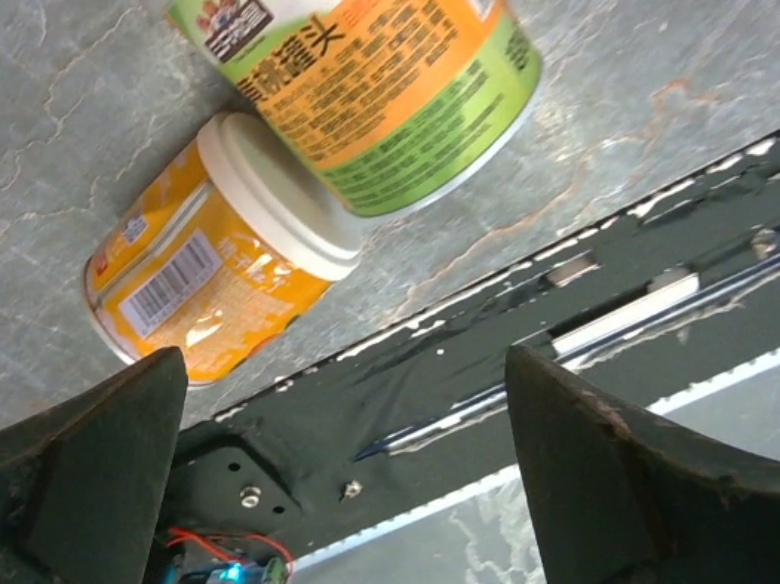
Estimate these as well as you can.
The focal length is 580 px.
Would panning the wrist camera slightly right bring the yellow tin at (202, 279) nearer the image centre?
no

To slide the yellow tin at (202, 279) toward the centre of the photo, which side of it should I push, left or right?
left

